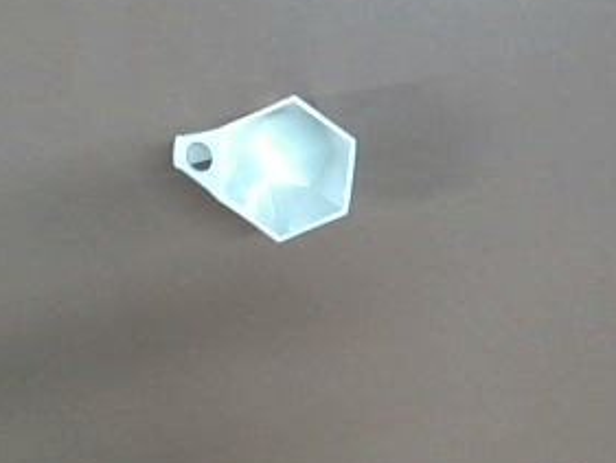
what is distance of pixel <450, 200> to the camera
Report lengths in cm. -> 59.1
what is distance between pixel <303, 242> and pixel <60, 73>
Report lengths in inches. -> 8.0
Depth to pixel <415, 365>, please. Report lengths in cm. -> 62.2
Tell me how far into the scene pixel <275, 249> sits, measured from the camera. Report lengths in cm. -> 60.3
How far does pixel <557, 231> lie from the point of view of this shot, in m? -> 0.595
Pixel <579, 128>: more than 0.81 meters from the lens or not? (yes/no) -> No
